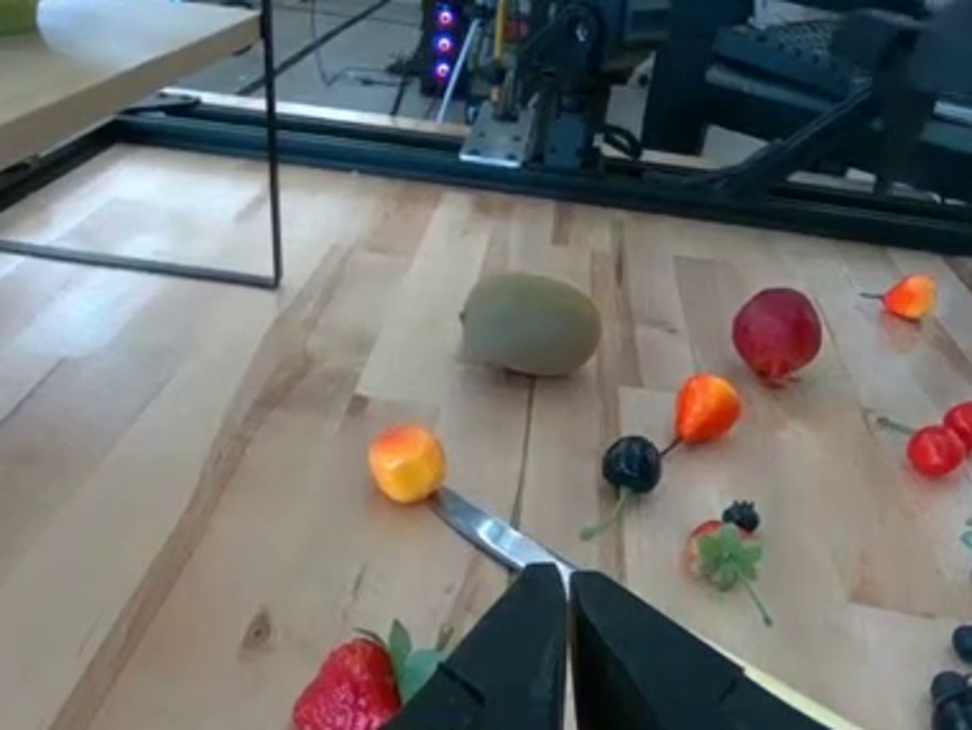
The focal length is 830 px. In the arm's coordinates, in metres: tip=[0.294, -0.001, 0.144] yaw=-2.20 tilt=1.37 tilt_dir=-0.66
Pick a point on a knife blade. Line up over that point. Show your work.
Knife blade: at (493, 537)
Going straight down, the gripper lands: below the image
Offset right in the image ≈ 0.005 m
Offset up in the image ≈ 0.178 m
Image right, in the arm's axes = (cos(yaw), sin(yaw)) = (cos(-2.20), sin(-2.20)) = (-0.589, -0.808)
Image up, in the arm's axes = (-sin(yaw), cos(yaw)) = (0.808, -0.589)
Move = offset right × image right + offset up × image up = 0.005 × (-0.589, -0.808) + 0.178 × (0.808, -0.589) = (0.141, -0.109) m
Goal = tip + move = (0.294, -0.001) + (0.141, -0.109) = (0.435, -0.110) m
Length of the move = √(0.141² + (-0.109)²) = 0.178 m
Lined up before moving (within 0.02 m)? 0.178 ≥ 0.02, so no
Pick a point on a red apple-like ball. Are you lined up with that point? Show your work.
Red apple-like ball: at (776, 320)
Going straight down, the gripper lands: below the image
Offset right in the image ≈ 0.152 m
Offset up in the image ≈ 0.332 m
Image right, in the arm's axes = (cos(yaw), sin(yaw)) = (cos(-2.20), sin(-2.20)) = (-0.589, -0.808)
Image up, in the arm's axes = (-sin(yaw), cos(yaw)) = (0.808, -0.589)
Move = offset right × image right + offset up × image up = 0.152 × (-0.589, -0.808) + 0.332 × (0.808, -0.589) = (0.179, -0.318) m
Goal = tip + move = (0.294, -0.001) + (0.179, -0.318) = (0.473, -0.319) m
Length of the move = √(0.179² + (-0.318)²) = 0.365 m
Lined up (within 0.02 m)? 0.365 ≥ 0.02, so no
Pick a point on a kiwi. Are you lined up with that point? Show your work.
Kiwi: at (526, 312)
Going straight down, the gripper lands: below the image
Offset right in the image ≈ 0.016 m
Offset up in the image ≈ 0.308 m
Image right, in the arm's axes = (cos(yaw), sin(yaw)) = (cos(-2.20), sin(-2.20)) = (-0.589, -0.808)
Image up, in the arm's axes = (-sin(yaw), cos(yaw)) = (0.808, -0.589)
Move = offset right × image right + offset up × image up = 0.016 × (-0.589, -0.808) + 0.308 × (0.808, -0.589) = (0.239, -0.194) m
Goal = tip + move = (0.294, -0.001) + (0.239, -0.194) = (0.533, -0.195) m
Length of the move = √(0.239² + (-0.194)²) = 0.308 m
Lined up (within 0.02 m)? 0.308 ≥ 0.02, so no
